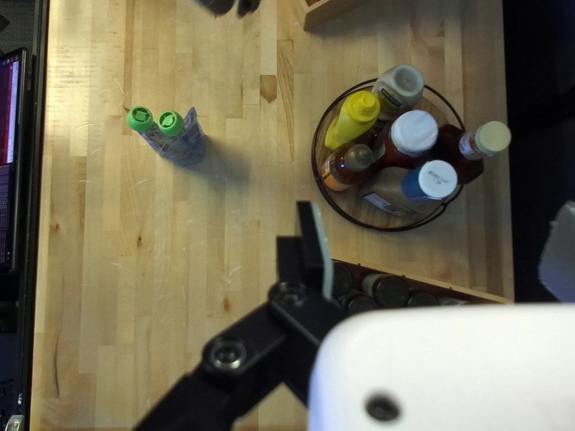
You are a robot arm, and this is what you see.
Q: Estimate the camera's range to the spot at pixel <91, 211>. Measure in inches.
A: 26.1
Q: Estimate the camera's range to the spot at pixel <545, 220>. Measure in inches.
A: 33.8
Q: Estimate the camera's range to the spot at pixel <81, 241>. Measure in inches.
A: 25.9
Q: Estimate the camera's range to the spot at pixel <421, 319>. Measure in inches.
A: 3.7
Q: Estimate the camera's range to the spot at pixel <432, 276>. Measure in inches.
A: 27.2
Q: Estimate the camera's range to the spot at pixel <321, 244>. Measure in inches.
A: 5.3
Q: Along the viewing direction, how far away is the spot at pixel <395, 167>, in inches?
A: 21.7
